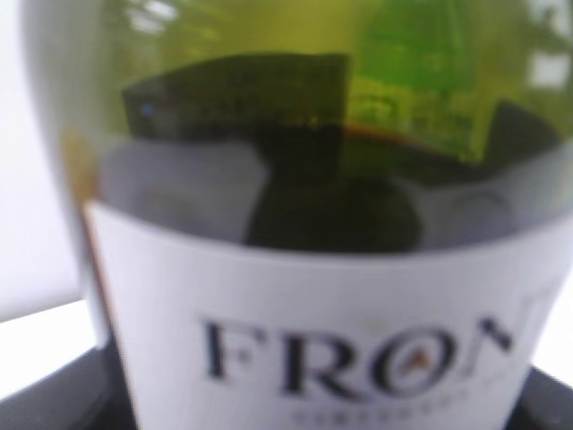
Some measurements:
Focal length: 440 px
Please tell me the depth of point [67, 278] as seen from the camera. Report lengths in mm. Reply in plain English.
Relative to the camera, point [67, 278] sits at a depth of 293 mm.
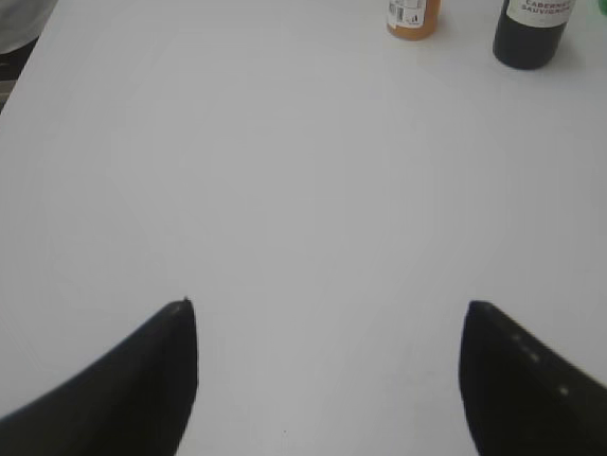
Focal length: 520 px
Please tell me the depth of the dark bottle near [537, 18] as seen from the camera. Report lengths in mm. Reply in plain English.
Relative to the camera, the dark bottle near [537, 18] sits at a depth of 417 mm.
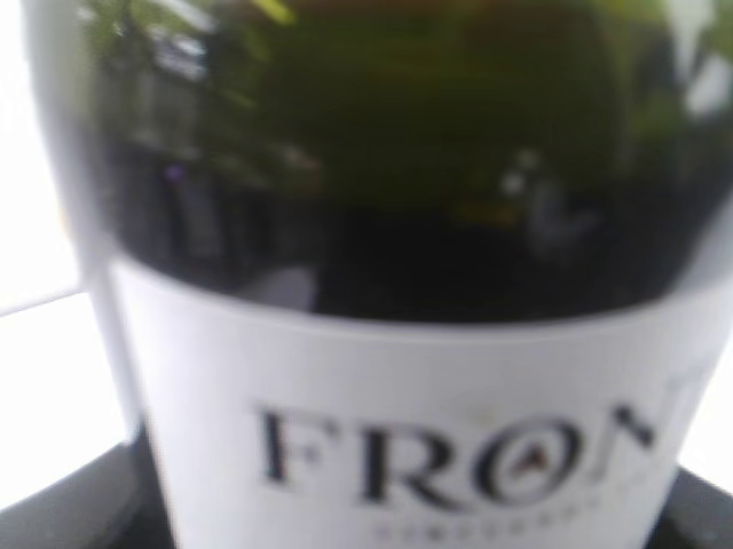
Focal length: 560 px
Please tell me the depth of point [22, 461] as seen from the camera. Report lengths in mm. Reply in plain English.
Relative to the camera, point [22, 461] sits at a depth of 269 mm.
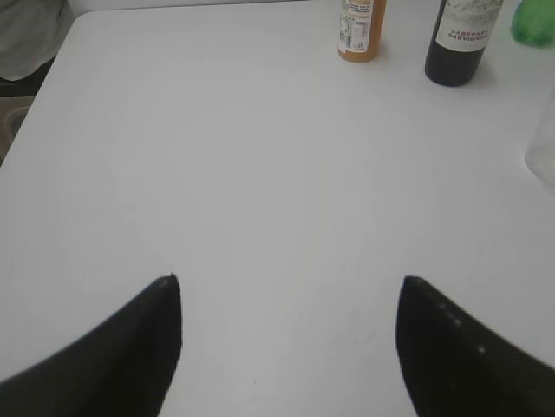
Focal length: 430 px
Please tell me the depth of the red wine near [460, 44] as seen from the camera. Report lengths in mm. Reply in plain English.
Relative to the camera, the red wine near [460, 44] sits at a depth of 430 mm.
